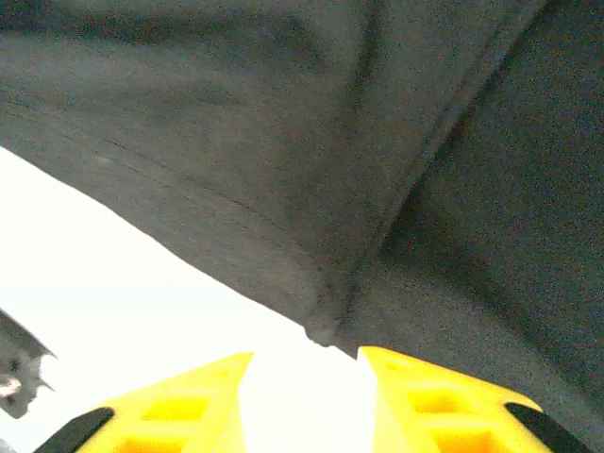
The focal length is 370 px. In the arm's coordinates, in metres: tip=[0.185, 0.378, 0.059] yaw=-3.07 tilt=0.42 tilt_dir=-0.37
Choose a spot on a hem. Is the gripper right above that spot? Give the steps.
Hem: pixel (326, 326)
Going straight down, the gripper lands at: (348, 301)
Offset right in the image ≈ -0.007 m
Offset up in the image ≈ -0.010 m
Image right, in the arm's axes = (cos(yaw), sin(yaw)) = (cos(-3.07), sin(-3.07)) = (-0.997, -0.072)
Image up, in the arm's axes = (-sin(yaw), cos(yaw)) = (0.072, -0.997)
Move = offset right × image right + offset up × image up = -0.007 × (-0.997, -0.072) + (-0.010) × (0.072, -0.997) = (0.006, 0.010) m
New position = tip + move = (0.185, 0.378) + (0.006, 0.010) = (0.191, 0.388) m
Length of the move = √(0.006² + 0.010²) = 0.012 m
Lined up (within 0.02 m)? 0.012 < 0.02, so yes
